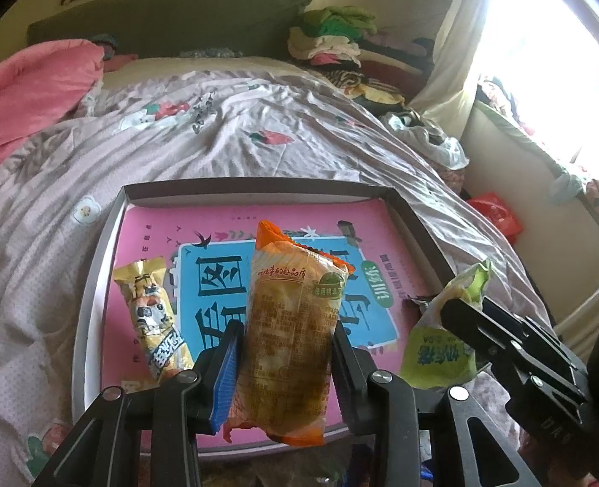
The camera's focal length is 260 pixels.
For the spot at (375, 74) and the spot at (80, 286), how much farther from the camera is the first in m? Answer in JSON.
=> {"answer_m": 1.20}
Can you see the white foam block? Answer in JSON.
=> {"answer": false}
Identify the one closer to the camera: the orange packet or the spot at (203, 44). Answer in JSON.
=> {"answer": "orange packet"}
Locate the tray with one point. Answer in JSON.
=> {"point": [95, 292]}
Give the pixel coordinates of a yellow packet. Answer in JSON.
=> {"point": [154, 313]}
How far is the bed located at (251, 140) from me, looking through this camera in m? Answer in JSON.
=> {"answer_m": 0.39}
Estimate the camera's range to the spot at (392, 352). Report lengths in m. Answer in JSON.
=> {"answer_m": 0.18}
